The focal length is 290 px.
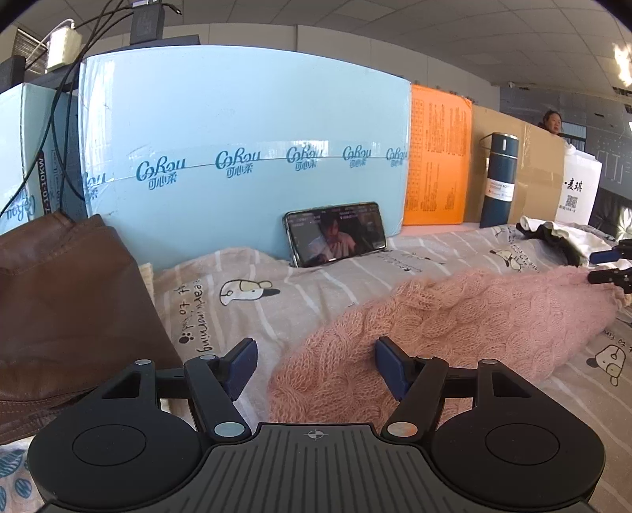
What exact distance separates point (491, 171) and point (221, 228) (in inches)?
21.44

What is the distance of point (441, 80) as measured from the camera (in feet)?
13.15

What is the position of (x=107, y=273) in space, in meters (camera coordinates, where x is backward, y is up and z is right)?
(-0.196, -0.001, -0.170)

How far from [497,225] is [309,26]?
4166mm

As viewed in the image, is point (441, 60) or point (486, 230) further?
point (441, 60)

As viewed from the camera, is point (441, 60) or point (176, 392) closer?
point (176, 392)

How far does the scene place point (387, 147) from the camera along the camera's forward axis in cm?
41.9

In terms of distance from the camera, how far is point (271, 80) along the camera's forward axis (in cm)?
28.4

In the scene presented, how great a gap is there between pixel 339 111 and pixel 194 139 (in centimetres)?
19.1

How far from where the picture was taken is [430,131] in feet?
1.64

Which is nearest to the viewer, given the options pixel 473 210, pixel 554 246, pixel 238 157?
pixel 238 157

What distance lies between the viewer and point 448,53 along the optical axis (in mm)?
3435

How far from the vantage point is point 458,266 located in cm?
35.2

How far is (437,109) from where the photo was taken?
0.48m

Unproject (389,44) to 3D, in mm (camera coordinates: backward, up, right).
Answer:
(-3483, 3534, 1128)

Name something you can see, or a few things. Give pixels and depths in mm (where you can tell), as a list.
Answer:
- light blue box (237, 158): 300 mm
- phone (336, 239): 391 mm
- cartoon-print sheet (237, 316): 252 mm
- brown bag (67, 308): 152 mm
- pink cable-knit sweater (454, 324)

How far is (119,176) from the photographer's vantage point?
0.765 ft

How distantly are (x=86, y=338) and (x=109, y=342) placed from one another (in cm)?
1.7
